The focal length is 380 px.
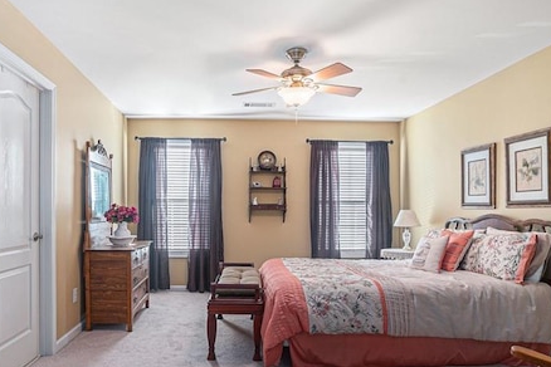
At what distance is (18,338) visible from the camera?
2.57m

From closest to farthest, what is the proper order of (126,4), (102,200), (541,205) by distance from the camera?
1. (126,4)
2. (541,205)
3. (102,200)

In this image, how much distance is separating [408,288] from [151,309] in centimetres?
304

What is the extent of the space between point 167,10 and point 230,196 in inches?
132

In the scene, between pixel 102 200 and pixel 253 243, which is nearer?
pixel 102 200

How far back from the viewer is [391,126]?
20.4 feet

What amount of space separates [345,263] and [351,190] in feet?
6.57

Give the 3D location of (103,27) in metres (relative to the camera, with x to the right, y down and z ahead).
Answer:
(-1.35, -1.22, 2.94)

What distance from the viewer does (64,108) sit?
3.41m

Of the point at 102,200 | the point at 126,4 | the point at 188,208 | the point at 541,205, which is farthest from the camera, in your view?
the point at 188,208

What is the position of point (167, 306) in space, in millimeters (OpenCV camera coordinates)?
(-1391, 1582, 4620)

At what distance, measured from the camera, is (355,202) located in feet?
19.8

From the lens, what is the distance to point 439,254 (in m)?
3.76

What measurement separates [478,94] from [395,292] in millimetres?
2682

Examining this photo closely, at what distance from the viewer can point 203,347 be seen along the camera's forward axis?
3.22m

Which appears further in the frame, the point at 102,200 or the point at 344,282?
the point at 102,200

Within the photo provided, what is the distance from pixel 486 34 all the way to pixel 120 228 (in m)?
3.85

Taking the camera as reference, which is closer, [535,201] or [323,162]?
[535,201]

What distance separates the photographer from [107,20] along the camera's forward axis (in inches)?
112

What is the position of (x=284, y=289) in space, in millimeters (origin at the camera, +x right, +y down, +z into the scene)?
(66, 830, 2875)

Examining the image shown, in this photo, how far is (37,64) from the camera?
2.89m

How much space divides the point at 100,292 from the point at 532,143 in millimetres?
4374

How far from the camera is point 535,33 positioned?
3309 millimetres
